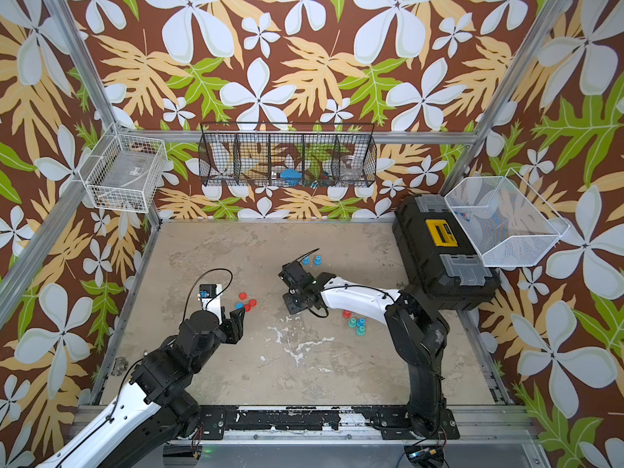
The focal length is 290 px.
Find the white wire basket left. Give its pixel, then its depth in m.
(123, 172), 0.870 m
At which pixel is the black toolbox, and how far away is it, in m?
(442, 267), 0.862 m
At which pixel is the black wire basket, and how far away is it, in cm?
(271, 154), 99.0 cm
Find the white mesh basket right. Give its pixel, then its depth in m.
(509, 227), 0.831 m
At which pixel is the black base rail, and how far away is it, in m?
(385, 423), 0.755 m
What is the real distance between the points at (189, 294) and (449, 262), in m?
0.768
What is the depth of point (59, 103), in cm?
71.7
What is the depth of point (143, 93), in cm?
86.1
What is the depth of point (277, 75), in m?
0.826
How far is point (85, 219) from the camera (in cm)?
80.8
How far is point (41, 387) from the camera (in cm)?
65.6
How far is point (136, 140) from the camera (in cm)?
92.8
